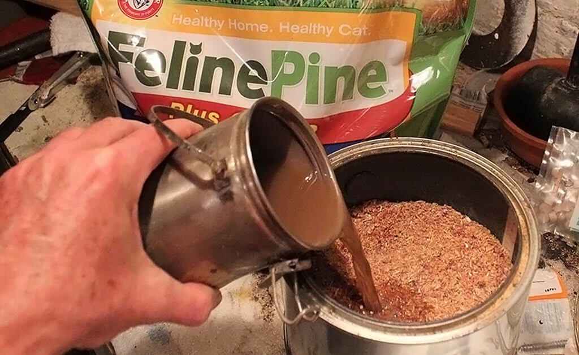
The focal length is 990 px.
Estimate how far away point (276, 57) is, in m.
0.803
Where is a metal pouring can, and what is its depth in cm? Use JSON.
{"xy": [240, 196], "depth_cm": 57.8}
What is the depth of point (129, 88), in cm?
82.8
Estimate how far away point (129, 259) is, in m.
0.583
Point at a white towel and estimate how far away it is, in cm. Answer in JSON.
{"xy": [69, 34], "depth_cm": 102.9}
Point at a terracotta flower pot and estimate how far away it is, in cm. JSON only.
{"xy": [513, 131], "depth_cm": 92.5}
